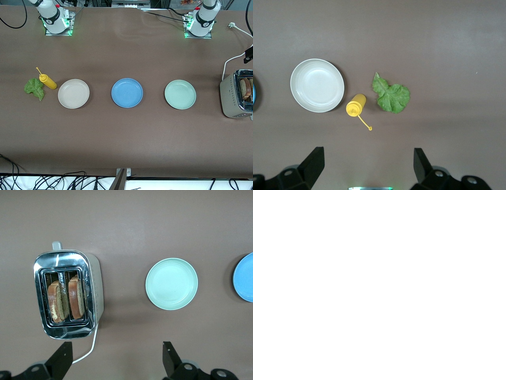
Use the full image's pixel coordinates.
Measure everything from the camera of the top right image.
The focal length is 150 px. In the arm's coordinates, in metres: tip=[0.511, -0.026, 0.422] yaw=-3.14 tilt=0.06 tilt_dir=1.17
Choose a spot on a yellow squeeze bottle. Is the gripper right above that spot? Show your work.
Yellow squeeze bottle: pixel (355, 106)
Spot straight below the gripper: (378, 93)
Offset right in the picture ~ -0.064 m
Offset up in the picture ~ -0.017 m
Picture right, in the arm's axes = (cos(yaw), sin(yaw)) = (cos(-3.14), sin(-3.14)) = (-1.000, -0.002)
Picture up, in the arm's axes = (-sin(yaw), cos(yaw)) = (0.002, -1.000)
Move = offset right * picture right + offset up * picture up = -0.064 * (-1.000, -0.002) + (-0.017) * (0.002, -1.000) = (0.064, 0.017) m
Goal = tip + move = (0.511, -0.026) + (0.064, 0.017) = (0.575, -0.009) m
Distance to move = sqrt(0.064**2 + 0.017**2) = 0.066 m
Lined up (within 0.02 m)? 0.066 >= 0.02, so no
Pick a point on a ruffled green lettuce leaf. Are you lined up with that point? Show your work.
Ruffled green lettuce leaf: pixel (391, 96)
Spot straight below the gripper: (378, 93)
Offset right in the picture ~ 0.049 m
Offset up in the picture ~ -0.012 m
Picture right, in the arm's axes = (cos(yaw), sin(yaw)) = (cos(-3.14), sin(-3.14)) = (-1.000, -0.002)
Picture up, in the arm's axes = (-sin(yaw), cos(yaw)) = (0.002, -1.000)
Move = offset right * picture right + offset up * picture up = 0.049 * (-1.000, -0.002) + (-0.012) * (0.002, -1.000) = (-0.049, 0.012) m
Goal = tip + move = (0.511, -0.026) + (-0.049, 0.012) = (0.462, -0.014) m
Distance to move = sqrt((-0.049)**2 + 0.012**2) = 0.050 m
Lined up (within 0.02 m)? 0.050 >= 0.02, so no
